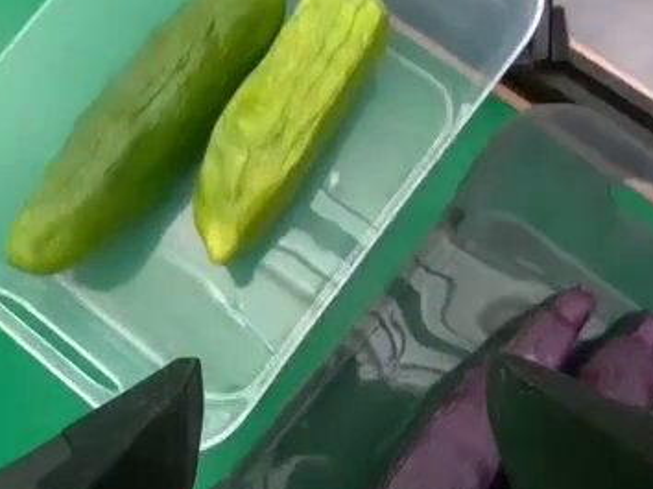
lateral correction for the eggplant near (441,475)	Right.
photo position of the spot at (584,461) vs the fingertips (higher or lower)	Lower.
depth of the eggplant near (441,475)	200 mm.
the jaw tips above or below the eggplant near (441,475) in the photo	Above.
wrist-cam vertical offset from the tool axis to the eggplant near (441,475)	75 mm down.
